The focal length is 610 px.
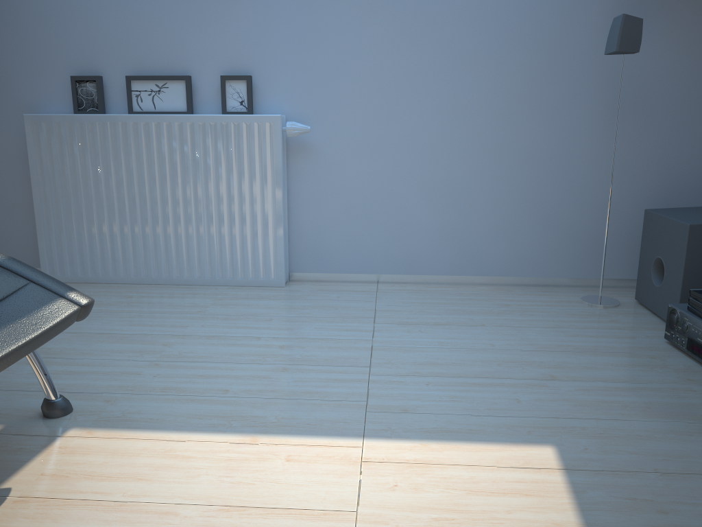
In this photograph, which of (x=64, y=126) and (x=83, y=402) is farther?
(x=64, y=126)

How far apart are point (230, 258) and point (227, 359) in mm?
956

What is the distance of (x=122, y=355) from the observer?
6.68 ft

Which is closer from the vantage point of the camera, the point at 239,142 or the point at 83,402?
the point at 83,402

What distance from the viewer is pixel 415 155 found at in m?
2.84

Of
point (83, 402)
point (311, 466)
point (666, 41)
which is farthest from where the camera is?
point (666, 41)

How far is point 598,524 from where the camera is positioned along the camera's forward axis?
118 cm

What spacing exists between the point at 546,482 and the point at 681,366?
910 mm

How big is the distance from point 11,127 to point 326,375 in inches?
84.3

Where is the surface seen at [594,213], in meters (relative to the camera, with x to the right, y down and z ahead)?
(1.14, -0.23, 2.85)

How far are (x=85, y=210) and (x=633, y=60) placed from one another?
2.60 metres

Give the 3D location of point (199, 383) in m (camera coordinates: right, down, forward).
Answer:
(-0.45, 0.36, 1.82)

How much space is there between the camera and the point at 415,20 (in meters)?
2.71

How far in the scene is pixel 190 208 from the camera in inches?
112

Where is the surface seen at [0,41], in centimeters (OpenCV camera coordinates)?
(-165, -104, 285)

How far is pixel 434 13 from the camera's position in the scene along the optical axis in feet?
8.86

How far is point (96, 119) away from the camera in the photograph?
2.78m

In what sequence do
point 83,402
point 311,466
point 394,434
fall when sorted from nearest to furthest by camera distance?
point 311,466 < point 394,434 < point 83,402

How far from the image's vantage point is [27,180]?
2.99 m

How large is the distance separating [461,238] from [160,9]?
1.75 meters

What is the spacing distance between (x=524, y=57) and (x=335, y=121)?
0.89m

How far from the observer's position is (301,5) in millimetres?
2729

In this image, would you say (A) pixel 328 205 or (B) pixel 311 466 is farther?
(A) pixel 328 205
